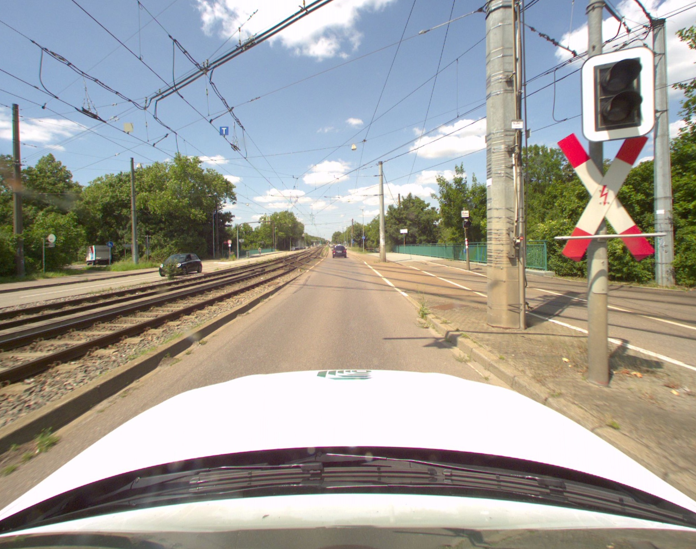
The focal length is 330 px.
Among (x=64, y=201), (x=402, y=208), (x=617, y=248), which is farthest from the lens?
(x=402, y=208)

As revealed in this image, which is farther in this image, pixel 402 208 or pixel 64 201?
pixel 402 208

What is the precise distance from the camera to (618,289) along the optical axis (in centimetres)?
1051

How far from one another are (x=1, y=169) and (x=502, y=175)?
4151 cm

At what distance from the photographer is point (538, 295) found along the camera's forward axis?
983 centimetres

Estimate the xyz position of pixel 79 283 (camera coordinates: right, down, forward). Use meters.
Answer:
(-16.46, 0.48, 20.16)

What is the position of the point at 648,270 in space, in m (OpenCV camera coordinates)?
(10.10, -0.17, 11.55)

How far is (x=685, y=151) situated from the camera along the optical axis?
36.2 feet

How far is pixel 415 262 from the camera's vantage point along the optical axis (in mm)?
25862

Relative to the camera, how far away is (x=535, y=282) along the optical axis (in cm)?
1251

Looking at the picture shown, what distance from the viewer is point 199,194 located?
176 ft

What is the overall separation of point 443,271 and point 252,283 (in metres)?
9.80

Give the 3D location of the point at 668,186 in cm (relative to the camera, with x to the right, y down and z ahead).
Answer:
(1026, -281, 1078)

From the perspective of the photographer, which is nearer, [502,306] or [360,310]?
[502,306]

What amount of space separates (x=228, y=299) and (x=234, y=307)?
287 centimetres

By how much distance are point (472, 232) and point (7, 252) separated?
31.6 meters

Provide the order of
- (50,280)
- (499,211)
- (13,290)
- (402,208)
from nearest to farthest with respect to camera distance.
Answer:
(499,211), (13,290), (50,280), (402,208)

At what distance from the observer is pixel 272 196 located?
2584cm

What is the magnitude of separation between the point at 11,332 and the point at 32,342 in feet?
2.80

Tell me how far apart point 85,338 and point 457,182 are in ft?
77.3

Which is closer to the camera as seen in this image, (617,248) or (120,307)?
(120,307)

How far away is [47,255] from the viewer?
25.1 metres

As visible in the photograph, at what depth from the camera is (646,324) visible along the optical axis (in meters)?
6.42
